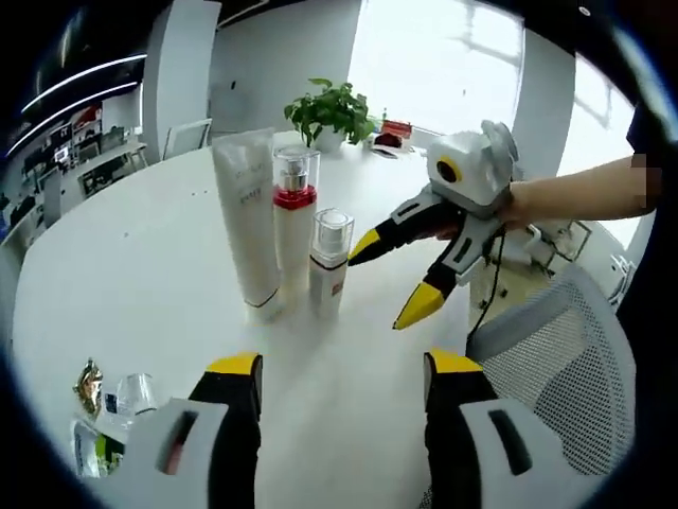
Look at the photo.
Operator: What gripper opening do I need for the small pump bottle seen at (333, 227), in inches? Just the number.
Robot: 1.2
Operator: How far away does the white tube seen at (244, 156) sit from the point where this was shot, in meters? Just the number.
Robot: 0.129
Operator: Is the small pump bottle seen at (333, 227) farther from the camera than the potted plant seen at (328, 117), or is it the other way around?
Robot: potted plant
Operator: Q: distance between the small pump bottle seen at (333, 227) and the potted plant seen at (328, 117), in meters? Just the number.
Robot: 0.787
